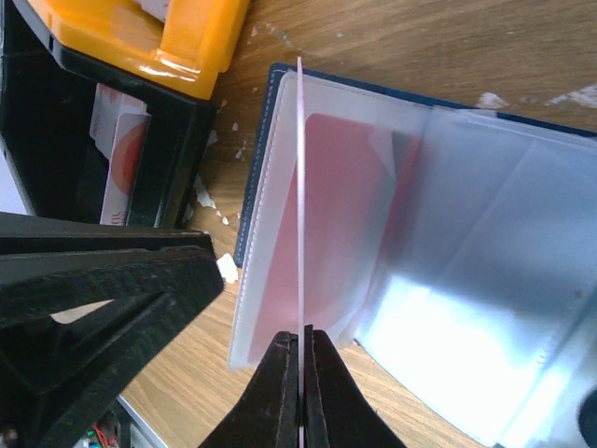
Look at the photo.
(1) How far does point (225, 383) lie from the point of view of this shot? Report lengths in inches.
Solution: 9.3 inches.
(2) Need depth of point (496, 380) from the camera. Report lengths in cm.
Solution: 11.6 centimetres.
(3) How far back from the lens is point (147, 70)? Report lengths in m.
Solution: 0.167 metres.
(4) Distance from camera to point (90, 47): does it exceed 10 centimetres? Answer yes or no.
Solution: Yes.
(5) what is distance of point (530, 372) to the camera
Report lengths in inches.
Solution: 4.3 inches.
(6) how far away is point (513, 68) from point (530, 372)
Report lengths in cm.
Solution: 9.4 centimetres.
